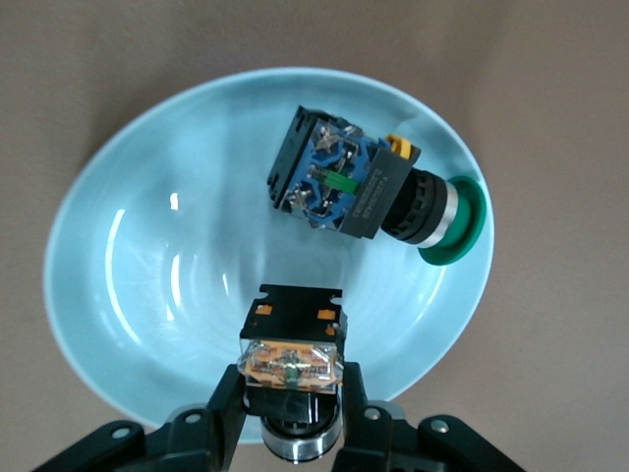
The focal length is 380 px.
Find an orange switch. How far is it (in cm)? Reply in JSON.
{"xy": [292, 363], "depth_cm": 13.2}
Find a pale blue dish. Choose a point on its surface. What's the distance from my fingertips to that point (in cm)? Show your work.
Where the fingertips would meet: at (293, 384), depth ≈ 16.4 cm
Pale blue dish: at (127, 256), depth ≈ 15.1 cm
Ahead = object depth - fingertip depth = 15.1 - 16.4 = -1.3 cm
Right of the fingertips ≈ -6.5 cm
Down from the fingertips ≈ -5.6 cm
Distance = √(ahead² + right² + down²) = √((-1.3)² + (-6.5)² + (-5.6)²) = 8.7 cm
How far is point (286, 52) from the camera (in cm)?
13.2
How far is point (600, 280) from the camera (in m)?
0.233
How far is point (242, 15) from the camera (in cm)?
12.4
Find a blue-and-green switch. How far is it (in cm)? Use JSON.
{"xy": [369, 192], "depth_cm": 12.9}
